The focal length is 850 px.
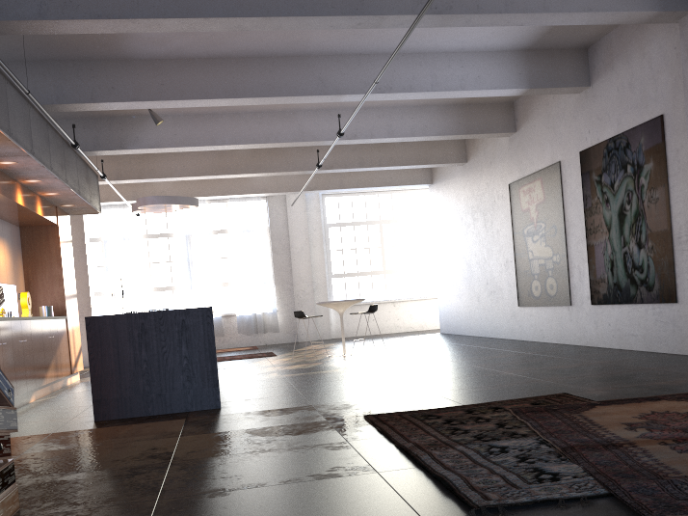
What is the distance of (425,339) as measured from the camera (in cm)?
1782

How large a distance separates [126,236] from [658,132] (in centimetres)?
1489

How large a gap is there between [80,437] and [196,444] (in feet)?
4.67

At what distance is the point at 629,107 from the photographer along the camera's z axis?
10224 millimetres

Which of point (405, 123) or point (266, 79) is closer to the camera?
point (266, 79)

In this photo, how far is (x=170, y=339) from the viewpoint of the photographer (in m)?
8.04

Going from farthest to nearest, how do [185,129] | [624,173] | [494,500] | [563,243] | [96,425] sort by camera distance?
1. [185,129]
2. [563,243]
3. [624,173]
4. [96,425]
5. [494,500]

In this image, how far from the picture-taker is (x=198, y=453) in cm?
549

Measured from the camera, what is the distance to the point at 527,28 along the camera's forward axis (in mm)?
10265

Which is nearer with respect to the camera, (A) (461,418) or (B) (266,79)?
(A) (461,418)

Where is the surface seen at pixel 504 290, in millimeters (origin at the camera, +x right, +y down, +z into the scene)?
(2892, 588, 15233)

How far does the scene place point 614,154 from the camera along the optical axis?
10676 millimetres

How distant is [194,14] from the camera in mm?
7699

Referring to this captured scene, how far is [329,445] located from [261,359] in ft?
33.9

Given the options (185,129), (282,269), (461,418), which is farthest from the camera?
(282,269)

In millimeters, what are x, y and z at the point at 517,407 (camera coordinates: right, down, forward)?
(1273, 1092, 6126)

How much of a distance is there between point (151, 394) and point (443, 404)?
2831mm

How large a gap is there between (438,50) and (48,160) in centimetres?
491

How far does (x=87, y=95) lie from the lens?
408 inches

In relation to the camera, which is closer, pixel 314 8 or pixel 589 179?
pixel 314 8

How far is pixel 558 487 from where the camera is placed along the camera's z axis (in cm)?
354

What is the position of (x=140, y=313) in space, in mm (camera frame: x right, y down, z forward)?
(-1879, 523, 8016)

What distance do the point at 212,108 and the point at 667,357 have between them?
7601mm
